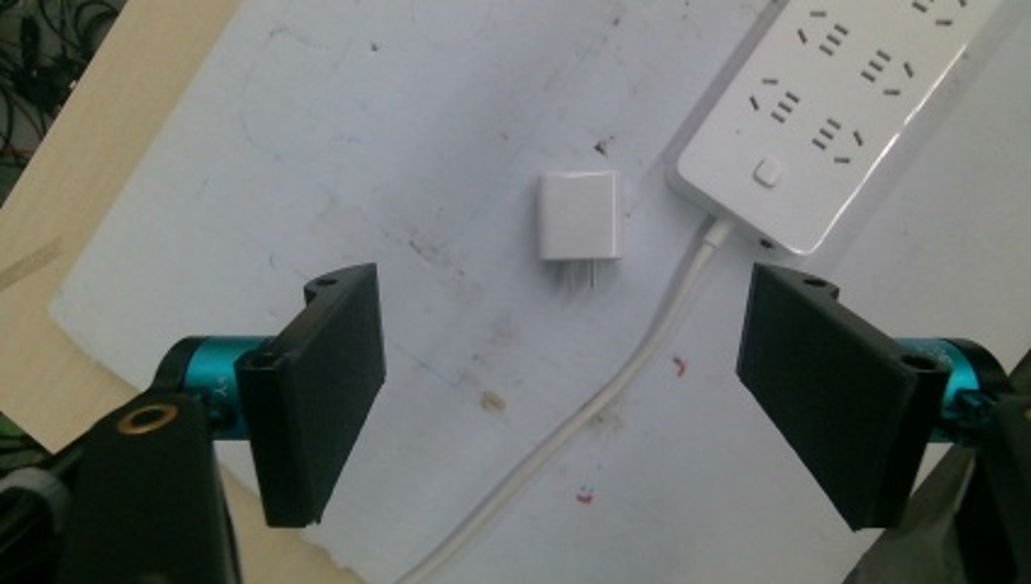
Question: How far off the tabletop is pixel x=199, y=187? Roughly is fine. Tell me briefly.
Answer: Its height is 0cm.

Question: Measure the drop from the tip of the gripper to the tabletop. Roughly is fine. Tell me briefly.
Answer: The tips are 20cm up.

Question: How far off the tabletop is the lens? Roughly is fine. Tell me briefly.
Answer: It's 32cm up.

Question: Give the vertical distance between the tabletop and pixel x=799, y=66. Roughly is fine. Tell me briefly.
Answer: It's 3cm up.

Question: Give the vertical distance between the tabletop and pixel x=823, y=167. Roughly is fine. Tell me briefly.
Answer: It's 3cm up.

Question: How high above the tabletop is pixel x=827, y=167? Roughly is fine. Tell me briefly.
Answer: Its height is 3cm.

